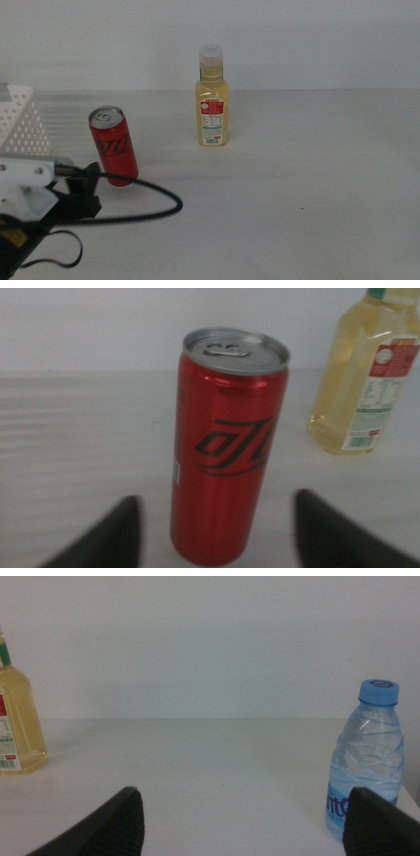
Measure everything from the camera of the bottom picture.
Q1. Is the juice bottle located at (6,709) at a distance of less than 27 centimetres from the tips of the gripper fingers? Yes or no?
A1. no

